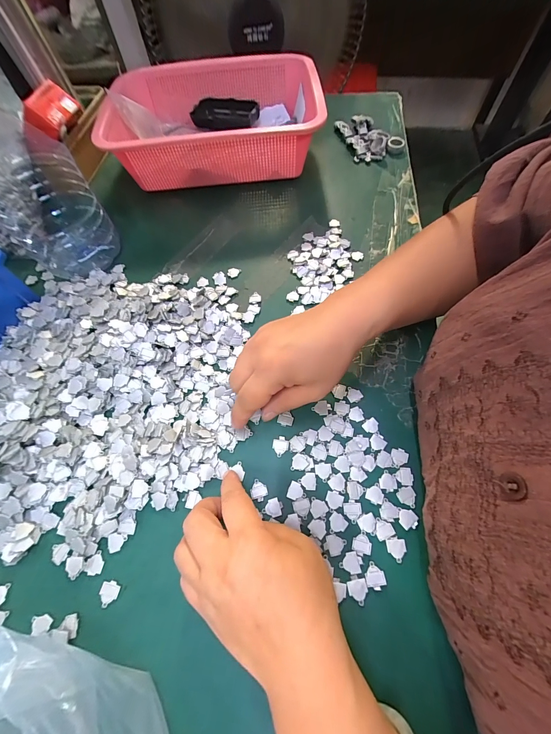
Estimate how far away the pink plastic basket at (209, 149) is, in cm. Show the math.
Edges: (92, 133), (327, 111)
True size ≈ 35.2 cm
Size in pixels = √((327 − 92)² + (133 − 111)²) = 236 px
Focal length ≈ 290 px
Distance = focal length × true size ÷ size in pixels = 290 × 35.2 ÷ 236 = 43.3 cm
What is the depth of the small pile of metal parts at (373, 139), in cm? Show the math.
Edges: (340, 139), (404, 139)
True size ≈ 10.3 cm
Size in pixels = 404 − 340 = 64 px
Distance = focal length × true size ÷ size in pixels = 290 × 10.3 ÷ 64 = 46.7 cm
